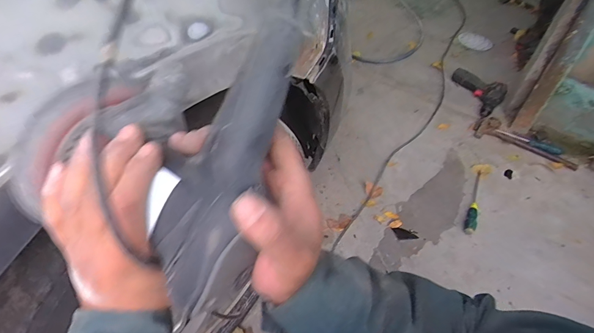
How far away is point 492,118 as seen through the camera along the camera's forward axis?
1.260m

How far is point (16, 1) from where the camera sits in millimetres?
260

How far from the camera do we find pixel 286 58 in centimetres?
24.7

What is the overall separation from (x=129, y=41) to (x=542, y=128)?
1.309 meters

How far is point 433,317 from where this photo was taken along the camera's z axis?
1.084 ft

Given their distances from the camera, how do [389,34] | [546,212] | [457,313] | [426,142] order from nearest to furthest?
[457,313]
[546,212]
[426,142]
[389,34]

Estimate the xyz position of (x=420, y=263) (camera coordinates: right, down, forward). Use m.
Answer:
(0.330, 0.258, 0.944)

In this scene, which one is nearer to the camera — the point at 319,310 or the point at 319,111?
the point at 319,310

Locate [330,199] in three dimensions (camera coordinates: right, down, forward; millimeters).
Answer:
(102, 102, 1084)

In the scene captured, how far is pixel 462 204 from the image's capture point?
3.536ft

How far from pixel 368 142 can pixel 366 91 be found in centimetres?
20.5

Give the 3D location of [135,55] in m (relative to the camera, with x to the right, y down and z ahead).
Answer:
(-0.142, -0.097, 0.311)

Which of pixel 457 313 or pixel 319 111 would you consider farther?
pixel 319 111

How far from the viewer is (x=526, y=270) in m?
0.929

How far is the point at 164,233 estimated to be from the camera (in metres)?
0.244

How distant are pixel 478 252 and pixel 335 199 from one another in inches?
16.42

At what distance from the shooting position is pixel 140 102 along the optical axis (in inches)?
10.97

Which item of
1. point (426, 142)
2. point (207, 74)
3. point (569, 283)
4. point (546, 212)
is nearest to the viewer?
point (207, 74)

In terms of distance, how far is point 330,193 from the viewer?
1096mm

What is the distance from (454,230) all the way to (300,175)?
916 mm

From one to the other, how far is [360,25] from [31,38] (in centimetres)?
150.8

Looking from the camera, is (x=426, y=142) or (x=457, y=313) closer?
(x=457, y=313)

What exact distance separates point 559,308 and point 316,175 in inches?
28.10
